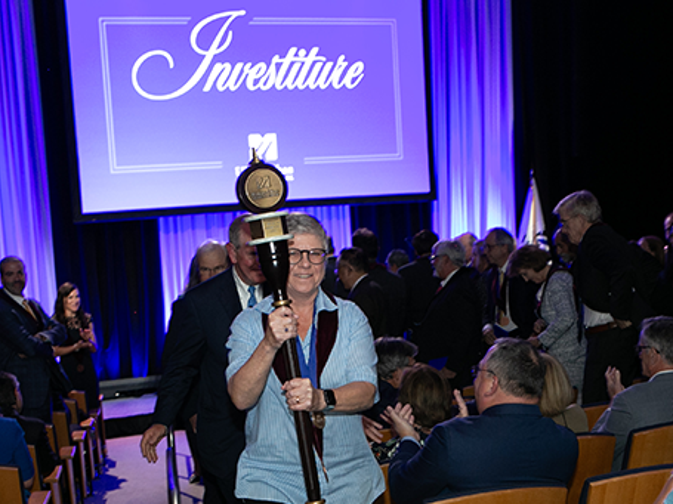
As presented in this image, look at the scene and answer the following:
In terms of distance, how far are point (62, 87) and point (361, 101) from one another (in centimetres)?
321

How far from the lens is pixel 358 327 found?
1.77 meters

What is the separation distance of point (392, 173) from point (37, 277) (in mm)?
4148

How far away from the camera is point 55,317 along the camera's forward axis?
18.1 feet

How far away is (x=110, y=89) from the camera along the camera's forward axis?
7038mm

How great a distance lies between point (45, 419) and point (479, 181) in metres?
6.21

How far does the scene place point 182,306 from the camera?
7.59ft

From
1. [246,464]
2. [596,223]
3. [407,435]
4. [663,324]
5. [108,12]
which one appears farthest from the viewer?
[108,12]

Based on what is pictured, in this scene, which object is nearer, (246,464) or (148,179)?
(246,464)

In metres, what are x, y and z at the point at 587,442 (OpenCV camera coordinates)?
(0.86, 0.65, 2.39)

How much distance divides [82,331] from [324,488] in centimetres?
443

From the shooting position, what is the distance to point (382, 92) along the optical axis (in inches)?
310

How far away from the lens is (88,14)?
22.8ft

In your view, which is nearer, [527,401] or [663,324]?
[527,401]

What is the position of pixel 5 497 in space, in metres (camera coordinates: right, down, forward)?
(-1.29, 0.96, 2.62)

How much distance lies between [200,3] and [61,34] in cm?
147

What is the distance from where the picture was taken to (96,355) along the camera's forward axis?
7.71 m

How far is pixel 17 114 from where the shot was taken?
7.38 m

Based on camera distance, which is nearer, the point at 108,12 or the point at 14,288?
the point at 14,288

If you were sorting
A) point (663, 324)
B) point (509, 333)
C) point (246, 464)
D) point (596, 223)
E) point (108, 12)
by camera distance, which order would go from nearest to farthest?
point (246, 464) < point (663, 324) < point (596, 223) < point (509, 333) < point (108, 12)

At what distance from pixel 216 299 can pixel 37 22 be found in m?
6.24

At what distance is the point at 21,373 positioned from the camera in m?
4.66

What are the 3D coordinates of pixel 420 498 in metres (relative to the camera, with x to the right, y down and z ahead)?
(0.24, 0.69, 1.95)
